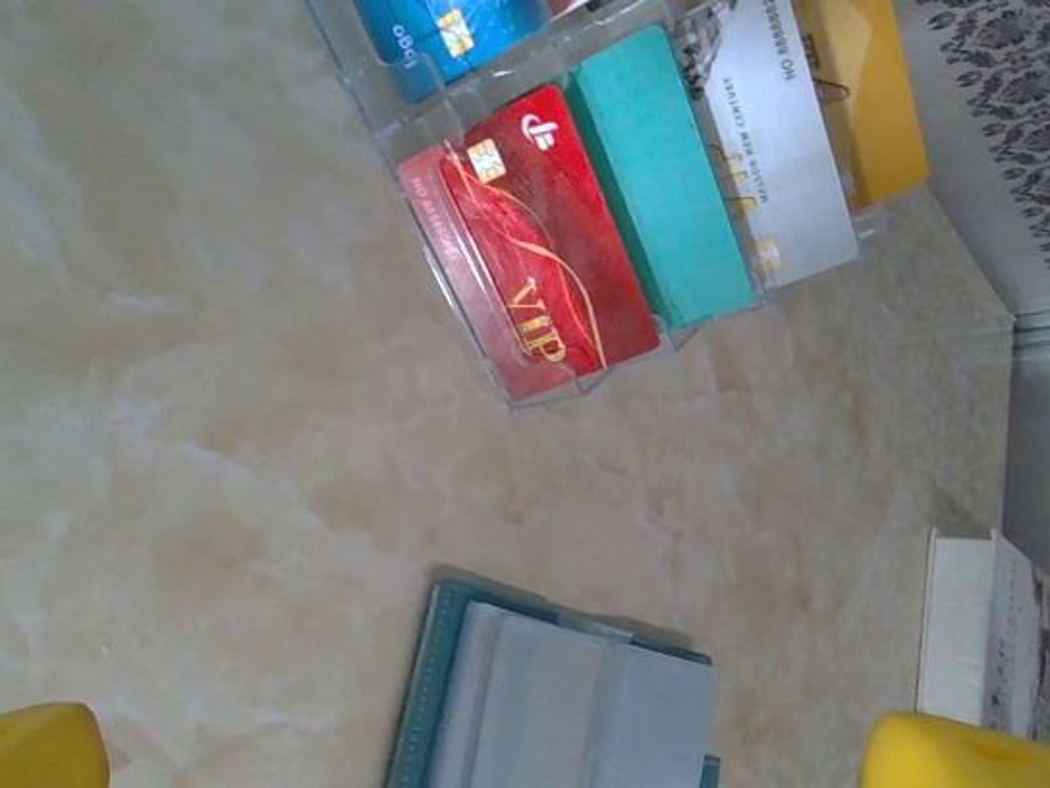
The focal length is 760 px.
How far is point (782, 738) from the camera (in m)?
0.399
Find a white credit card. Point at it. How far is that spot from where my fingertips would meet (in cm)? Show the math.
Where the fingertips would meet: at (482, 747), depth ≈ 9.4 cm
White credit card: at (755, 101), depth ≈ 21.9 cm
Forward = object depth - fingertip depth = 21.9 - 9.4 = 12.5 cm
Right of the fingertips ≈ 8.1 cm
Down from the fingertips ≈ -14.1 cm
Total distance = sqrt(forward^2 + right^2 + down^2) = sqrt(12.5^2 + 8.1^2 + (-14.1)^2) = 20.5 cm
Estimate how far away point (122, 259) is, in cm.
18.1
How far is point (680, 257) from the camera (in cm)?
23.2
